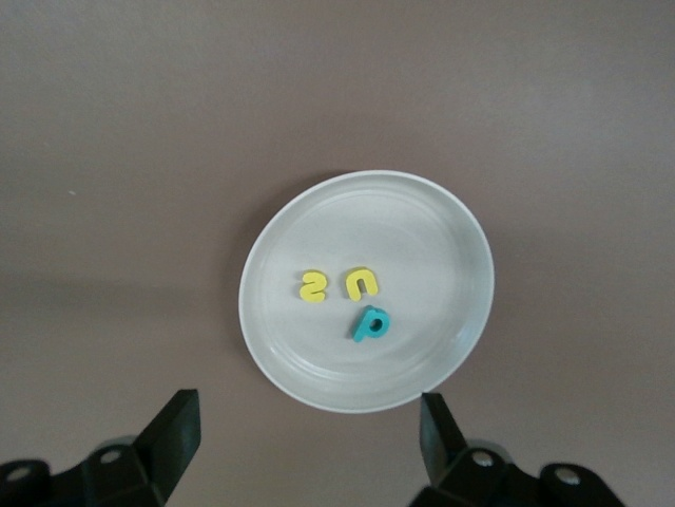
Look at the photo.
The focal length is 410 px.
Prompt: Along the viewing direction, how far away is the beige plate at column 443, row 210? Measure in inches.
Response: 12.1

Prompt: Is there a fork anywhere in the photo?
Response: No, there is no fork in the photo.

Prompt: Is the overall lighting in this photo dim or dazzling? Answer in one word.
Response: Dim

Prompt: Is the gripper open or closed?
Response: The gripper is open.

